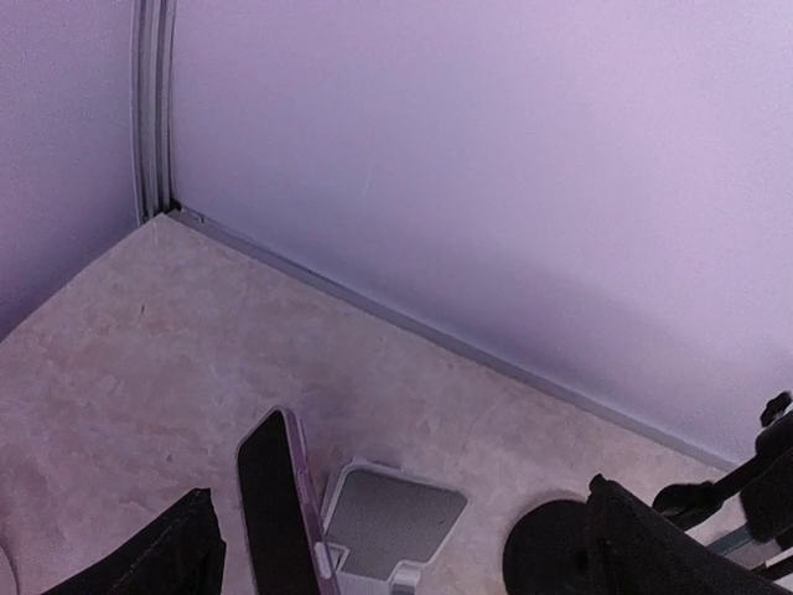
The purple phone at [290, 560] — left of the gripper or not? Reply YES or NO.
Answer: YES
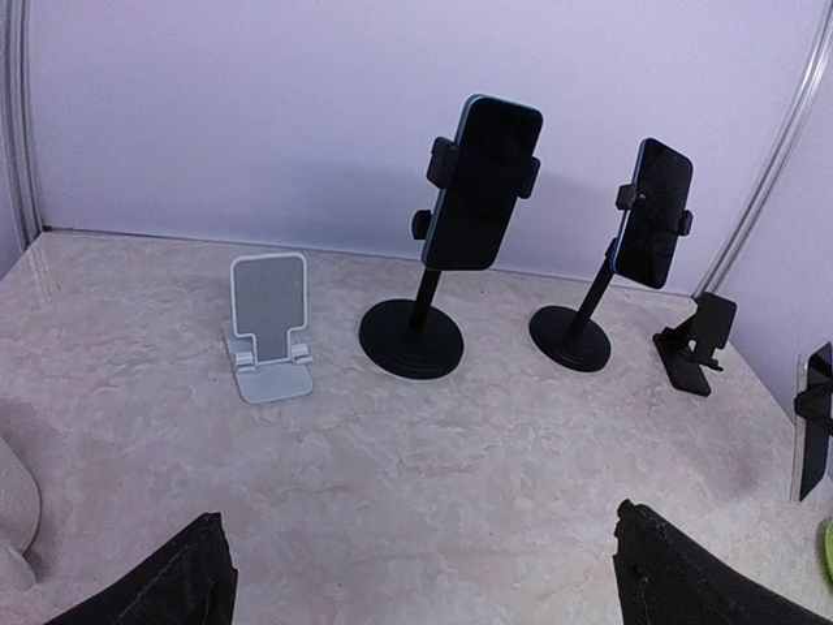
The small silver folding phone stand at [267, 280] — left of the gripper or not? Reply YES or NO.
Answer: YES
